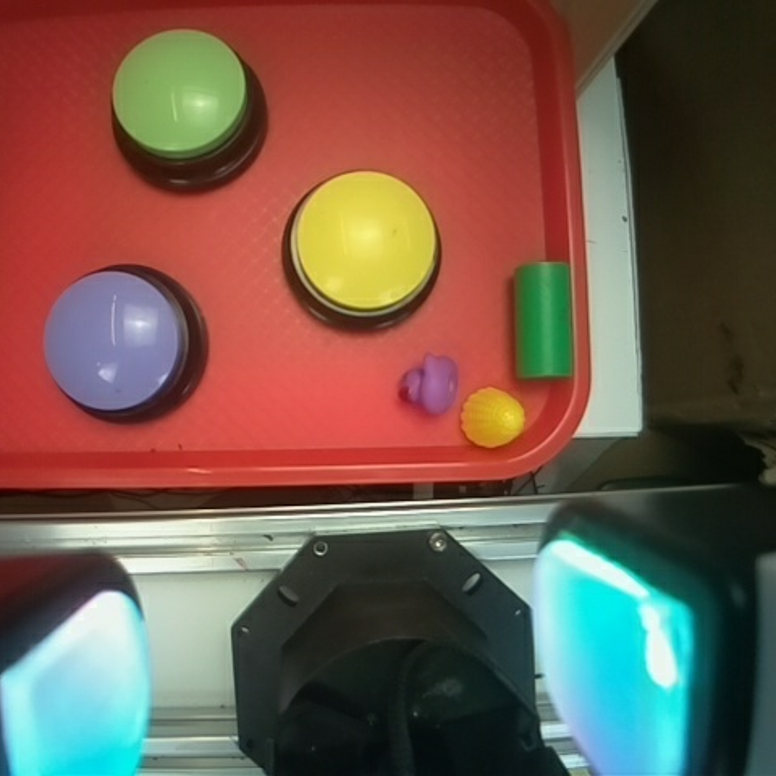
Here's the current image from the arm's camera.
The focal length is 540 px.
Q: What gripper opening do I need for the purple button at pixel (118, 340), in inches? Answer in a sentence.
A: The width across the purple button at pixel (118, 340) works out to 2.9 in.
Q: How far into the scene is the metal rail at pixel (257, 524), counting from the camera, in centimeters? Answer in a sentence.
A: The z-distance from the camera to the metal rail at pixel (257, 524) is 29.1 cm.
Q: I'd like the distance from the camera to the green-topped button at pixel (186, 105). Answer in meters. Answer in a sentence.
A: From where the picture was taken, the green-topped button at pixel (186, 105) is about 0.271 m away.
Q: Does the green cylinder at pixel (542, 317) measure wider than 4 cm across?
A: no
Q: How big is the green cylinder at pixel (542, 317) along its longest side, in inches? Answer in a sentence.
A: Physically, the green cylinder at pixel (542, 317) is about 2.4 in in length.
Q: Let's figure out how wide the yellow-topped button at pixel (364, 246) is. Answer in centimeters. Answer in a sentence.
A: For the yellow-topped button at pixel (364, 246), the width is 7.5 cm.
